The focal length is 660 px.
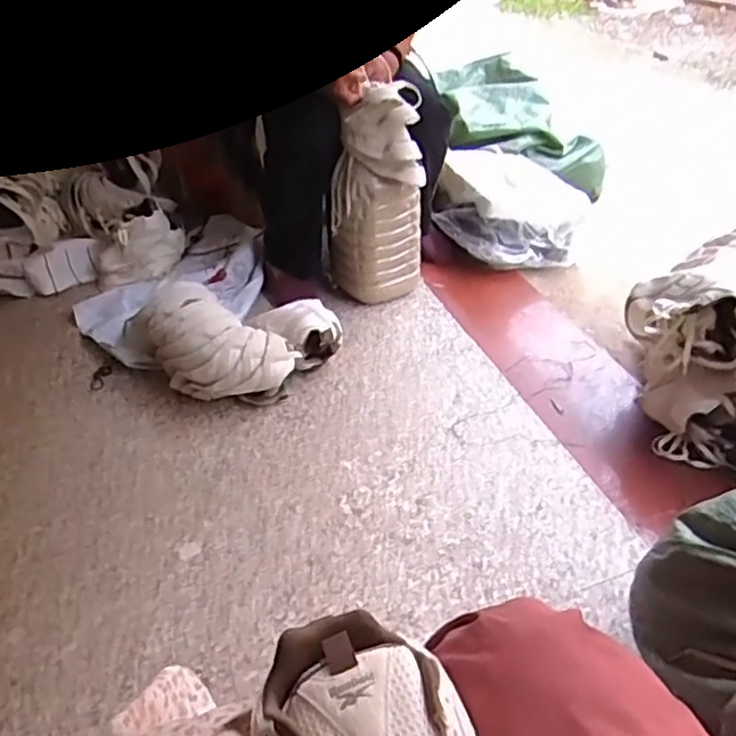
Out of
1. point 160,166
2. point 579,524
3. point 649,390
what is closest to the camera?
point 579,524

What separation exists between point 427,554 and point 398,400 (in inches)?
13.84

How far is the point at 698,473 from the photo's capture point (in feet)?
3.50

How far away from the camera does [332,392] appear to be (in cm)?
127.7

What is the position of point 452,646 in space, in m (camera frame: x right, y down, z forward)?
(0.054, 0.177, 0.423)

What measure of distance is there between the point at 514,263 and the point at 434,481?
2.213 feet

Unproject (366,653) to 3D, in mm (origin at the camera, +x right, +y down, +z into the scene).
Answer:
(-1, 159, 370)

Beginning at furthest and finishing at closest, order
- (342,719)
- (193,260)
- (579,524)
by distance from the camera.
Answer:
(193,260) → (579,524) → (342,719)

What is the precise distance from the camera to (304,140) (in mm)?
1403

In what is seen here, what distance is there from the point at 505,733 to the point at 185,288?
1.10 metres

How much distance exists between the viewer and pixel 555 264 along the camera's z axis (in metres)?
1.63

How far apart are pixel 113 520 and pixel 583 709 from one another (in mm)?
874

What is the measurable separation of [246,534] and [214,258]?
83.5 cm

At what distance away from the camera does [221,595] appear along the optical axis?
94.2cm

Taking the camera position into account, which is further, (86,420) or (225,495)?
(86,420)

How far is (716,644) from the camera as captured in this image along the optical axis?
668 mm

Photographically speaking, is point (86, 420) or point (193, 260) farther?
point (193, 260)

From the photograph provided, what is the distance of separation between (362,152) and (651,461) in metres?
0.77

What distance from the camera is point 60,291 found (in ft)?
5.37

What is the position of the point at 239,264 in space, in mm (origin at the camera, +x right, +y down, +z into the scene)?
(-307, -247, 1593)

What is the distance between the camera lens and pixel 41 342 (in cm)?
148.5

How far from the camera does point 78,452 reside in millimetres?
1187

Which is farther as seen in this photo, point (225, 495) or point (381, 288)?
point (381, 288)
